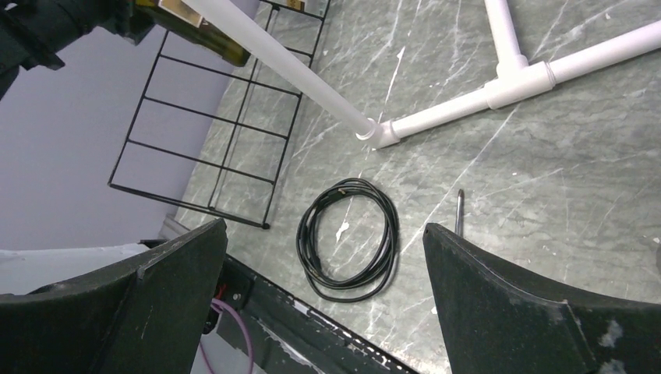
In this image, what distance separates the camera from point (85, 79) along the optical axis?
66.2 cm

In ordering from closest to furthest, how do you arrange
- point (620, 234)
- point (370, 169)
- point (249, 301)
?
point (620, 234) < point (370, 169) < point (249, 301)

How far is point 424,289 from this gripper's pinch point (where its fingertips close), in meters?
0.303

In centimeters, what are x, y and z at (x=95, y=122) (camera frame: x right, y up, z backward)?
(-49.6, 12.9, -68.8)

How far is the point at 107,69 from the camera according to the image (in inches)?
27.04

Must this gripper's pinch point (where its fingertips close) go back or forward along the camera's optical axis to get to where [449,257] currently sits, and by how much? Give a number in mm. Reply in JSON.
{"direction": "back", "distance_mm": 35}

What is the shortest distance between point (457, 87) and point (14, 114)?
0.753m

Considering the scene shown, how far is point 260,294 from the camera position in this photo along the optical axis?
57.1 cm

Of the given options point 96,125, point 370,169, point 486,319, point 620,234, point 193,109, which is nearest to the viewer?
point 486,319

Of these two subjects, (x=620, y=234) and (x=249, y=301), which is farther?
(x=249, y=301)

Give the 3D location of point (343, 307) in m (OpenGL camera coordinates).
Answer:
(0.009, -0.170, -0.470)

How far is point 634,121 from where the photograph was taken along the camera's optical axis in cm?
33.1

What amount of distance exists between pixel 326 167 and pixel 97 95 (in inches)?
20.00

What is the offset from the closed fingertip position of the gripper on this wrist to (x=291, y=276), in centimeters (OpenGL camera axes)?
(-6.7, -12.9, -39.5)

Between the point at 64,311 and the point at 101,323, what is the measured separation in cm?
1.2

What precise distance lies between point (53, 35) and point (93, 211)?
0.430 m

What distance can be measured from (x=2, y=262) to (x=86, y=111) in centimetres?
37.7

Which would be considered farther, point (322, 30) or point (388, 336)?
point (322, 30)

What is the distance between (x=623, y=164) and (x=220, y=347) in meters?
0.628

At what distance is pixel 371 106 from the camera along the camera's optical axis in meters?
0.547

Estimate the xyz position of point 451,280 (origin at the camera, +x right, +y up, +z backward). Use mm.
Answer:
(38, -32, -112)

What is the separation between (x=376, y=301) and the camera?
442 mm

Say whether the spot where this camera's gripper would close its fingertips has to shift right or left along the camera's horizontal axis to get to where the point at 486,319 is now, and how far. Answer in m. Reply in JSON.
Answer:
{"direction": "right", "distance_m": 0.044}

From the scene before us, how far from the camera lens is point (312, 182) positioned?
0.576m

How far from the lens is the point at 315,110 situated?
0.626 meters

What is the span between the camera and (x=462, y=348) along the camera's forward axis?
0.103m
